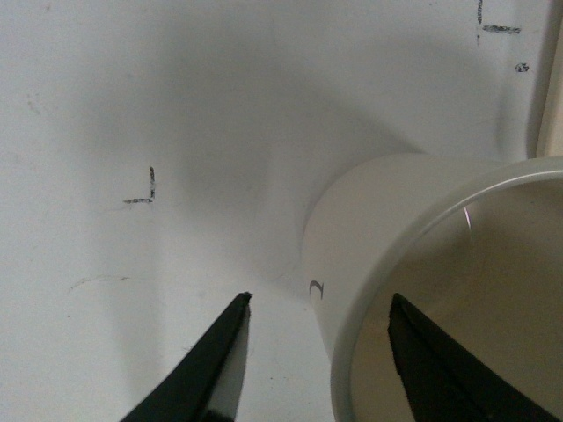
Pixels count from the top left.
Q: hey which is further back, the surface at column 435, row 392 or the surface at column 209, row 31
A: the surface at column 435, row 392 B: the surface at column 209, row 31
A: B
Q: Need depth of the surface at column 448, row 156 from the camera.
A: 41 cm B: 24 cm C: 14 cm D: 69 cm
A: C
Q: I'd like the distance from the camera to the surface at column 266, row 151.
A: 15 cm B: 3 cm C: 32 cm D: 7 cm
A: A
